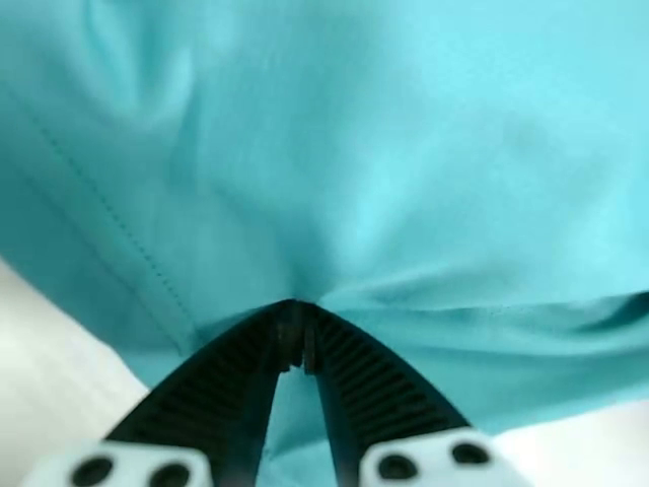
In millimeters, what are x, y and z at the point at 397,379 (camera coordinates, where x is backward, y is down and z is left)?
(-95, 29, -17)

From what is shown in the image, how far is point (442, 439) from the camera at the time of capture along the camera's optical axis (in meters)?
0.078

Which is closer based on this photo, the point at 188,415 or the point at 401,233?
the point at 188,415

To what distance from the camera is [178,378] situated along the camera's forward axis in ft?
0.311

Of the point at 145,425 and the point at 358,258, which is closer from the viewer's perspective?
the point at 145,425

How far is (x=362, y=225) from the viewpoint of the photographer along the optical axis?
0.123 m

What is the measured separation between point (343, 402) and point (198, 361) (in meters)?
0.033

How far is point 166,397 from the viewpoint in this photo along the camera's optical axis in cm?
9.0

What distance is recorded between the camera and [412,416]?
0.282 ft

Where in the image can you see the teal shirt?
(365, 151)

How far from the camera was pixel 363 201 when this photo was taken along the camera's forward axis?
0.120 metres

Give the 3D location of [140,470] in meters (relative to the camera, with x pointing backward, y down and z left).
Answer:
(-0.071, 0.035, 0.026)

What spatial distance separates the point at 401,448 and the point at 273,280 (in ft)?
0.221

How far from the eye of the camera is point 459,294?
0.457 feet

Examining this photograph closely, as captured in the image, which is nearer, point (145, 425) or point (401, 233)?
point (145, 425)

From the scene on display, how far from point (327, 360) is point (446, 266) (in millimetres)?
51

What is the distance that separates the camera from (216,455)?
3.09 inches

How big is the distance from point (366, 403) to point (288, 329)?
1.35 inches
